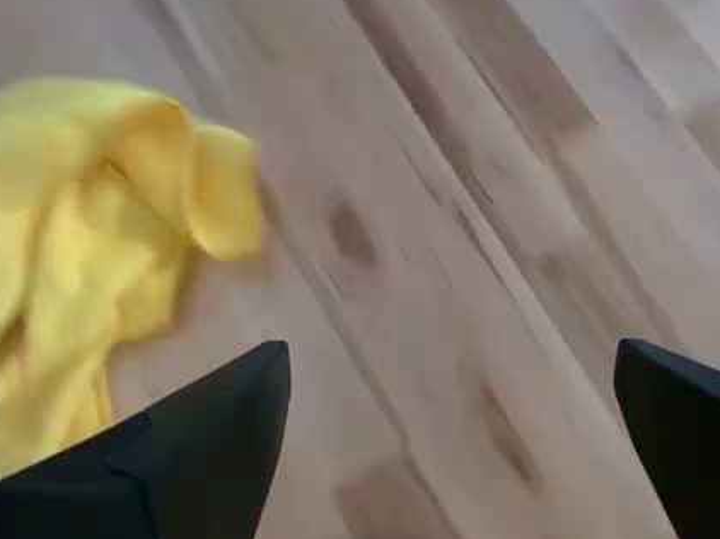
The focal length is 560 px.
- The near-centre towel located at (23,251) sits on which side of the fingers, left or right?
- Left, I think.
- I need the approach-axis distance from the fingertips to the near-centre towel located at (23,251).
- 12.1 centimetres in the pointing direction.
